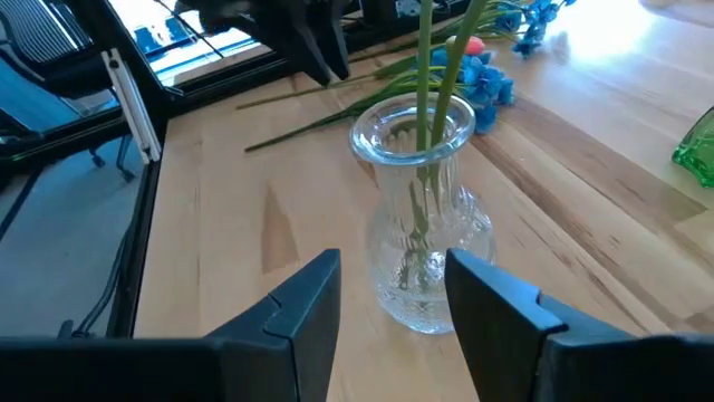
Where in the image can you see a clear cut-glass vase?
[426,240]

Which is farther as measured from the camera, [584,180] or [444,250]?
[584,180]

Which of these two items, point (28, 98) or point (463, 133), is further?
point (28, 98)

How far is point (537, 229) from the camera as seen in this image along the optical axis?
0.851ft

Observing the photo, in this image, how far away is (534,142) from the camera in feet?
1.071

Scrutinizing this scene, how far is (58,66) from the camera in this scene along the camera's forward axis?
6.683 feet

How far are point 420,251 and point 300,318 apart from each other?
11.0cm

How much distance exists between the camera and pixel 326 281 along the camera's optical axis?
8.0 centimetres

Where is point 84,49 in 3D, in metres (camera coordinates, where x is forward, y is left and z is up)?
(2.142, 1.681, 0.905)

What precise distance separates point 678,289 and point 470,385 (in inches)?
5.32

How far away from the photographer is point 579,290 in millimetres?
221

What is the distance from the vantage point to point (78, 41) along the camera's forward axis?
2216 millimetres

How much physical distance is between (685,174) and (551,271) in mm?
138

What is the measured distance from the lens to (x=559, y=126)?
1.102 feet

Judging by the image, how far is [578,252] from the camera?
239mm

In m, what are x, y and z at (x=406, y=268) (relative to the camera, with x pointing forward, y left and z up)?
(0.174, -0.020, -0.032)

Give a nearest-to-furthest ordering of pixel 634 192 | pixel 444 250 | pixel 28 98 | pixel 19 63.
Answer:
pixel 444 250 → pixel 634 192 → pixel 19 63 → pixel 28 98

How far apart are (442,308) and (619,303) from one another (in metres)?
0.113
